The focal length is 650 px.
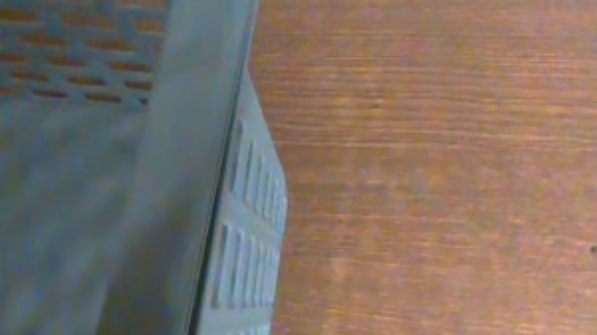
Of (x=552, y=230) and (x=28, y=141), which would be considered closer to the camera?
(x=552, y=230)

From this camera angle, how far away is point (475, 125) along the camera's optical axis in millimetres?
395

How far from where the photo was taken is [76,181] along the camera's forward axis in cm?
41.8

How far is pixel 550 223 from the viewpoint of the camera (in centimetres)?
37.3

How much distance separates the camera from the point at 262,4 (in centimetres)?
44.1

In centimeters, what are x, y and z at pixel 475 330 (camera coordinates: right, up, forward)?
(10.2, -9.3, 36.8)

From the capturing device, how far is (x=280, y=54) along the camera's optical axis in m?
0.431

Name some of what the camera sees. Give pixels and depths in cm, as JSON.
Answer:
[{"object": "grey basket", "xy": [195, 96], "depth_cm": 12.2}]

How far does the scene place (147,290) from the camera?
0.116 metres

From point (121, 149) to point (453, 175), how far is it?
0.210 m

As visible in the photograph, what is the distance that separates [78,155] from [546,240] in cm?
29.6

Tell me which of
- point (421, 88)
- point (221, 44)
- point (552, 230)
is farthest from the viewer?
point (421, 88)

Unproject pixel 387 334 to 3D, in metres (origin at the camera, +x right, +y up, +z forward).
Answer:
(0.053, -0.097, 0.376)

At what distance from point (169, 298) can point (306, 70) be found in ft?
1.060

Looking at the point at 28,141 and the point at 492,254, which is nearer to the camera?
the point at 492,254

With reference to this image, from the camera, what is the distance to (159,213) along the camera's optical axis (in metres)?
0.118

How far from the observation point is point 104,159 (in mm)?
418

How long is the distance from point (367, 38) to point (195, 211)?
32.4 centimetres
